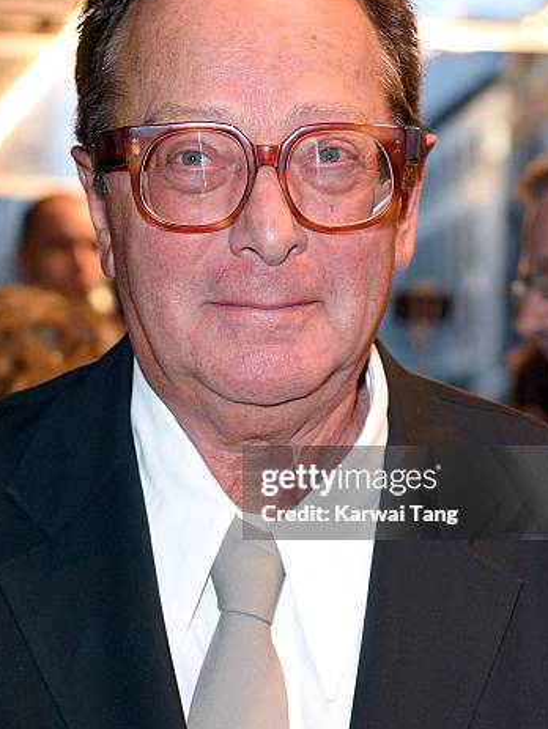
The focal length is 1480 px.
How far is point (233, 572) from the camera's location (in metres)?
1.80

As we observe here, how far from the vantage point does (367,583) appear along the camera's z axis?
187 cm

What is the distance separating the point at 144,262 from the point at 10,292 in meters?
1.59

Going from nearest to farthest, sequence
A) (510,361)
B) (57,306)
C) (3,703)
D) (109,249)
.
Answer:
(3,703) < (109,249) < (57,306) < (510,361)

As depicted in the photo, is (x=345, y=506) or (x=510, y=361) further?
(x=510, y=361)

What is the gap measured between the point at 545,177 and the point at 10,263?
430cm

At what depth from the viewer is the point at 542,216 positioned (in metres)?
3.45

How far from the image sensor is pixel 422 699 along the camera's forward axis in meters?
1.76

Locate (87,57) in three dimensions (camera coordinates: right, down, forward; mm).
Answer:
(-250, -412, 1975)

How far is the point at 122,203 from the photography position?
1.88 meters

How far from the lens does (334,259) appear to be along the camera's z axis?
1.81m

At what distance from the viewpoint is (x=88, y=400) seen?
1964 mm

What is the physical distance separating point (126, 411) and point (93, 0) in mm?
552

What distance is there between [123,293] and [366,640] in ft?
1.76

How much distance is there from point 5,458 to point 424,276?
5.45m

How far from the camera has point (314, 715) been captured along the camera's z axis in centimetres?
177

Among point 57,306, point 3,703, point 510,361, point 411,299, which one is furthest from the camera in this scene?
point 411,299

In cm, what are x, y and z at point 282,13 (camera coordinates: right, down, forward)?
(1, -43, 180)

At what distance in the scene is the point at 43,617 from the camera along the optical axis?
1.73m

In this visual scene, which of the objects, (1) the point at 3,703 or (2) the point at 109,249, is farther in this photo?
(2) the point at 109,249

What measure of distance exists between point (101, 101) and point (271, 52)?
0.27 meters

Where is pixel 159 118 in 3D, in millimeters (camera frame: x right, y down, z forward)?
(-140, -300, 1804)

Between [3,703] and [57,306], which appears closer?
[3,703]
